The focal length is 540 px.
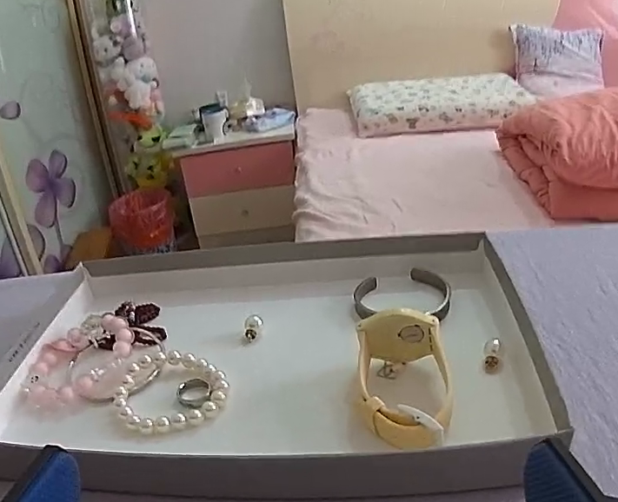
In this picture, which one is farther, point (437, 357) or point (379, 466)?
point (437, 357)

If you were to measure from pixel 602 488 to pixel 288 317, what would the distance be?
0.234m

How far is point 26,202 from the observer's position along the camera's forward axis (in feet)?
5.306

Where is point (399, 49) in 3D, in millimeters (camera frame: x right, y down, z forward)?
(368, -831, 2068)

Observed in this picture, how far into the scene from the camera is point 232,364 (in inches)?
13.11

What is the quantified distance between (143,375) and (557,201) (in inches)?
41.98

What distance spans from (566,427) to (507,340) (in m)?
0.103

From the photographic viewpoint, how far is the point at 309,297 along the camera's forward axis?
15.42 inches

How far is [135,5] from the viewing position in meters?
1.961

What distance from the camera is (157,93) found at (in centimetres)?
208.7

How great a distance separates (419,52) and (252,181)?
868 millimetres

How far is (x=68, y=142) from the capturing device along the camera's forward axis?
1.959m

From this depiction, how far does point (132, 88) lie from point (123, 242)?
2.053ft

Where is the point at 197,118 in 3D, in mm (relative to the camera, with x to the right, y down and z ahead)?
(-479, -579, 2247)

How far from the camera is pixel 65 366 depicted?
347 mm

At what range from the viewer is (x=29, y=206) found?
1.636 meters

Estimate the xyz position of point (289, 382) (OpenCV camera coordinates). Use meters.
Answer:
(-0.011, 0.078, 0.311)

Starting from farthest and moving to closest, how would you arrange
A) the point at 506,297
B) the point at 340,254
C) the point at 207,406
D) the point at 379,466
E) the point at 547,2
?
1. the point at 547,2
2. the point at 340,254
3. the point at 506,297
4. the point at 207,406
5. the point at 379,466

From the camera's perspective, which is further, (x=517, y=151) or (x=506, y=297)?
(x=517, y=151)

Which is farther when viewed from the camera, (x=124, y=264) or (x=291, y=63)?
(x=291, y=63)

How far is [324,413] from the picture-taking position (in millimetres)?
284

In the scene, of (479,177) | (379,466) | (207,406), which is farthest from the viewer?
(479,177)

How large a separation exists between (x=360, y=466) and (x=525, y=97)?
1.850m
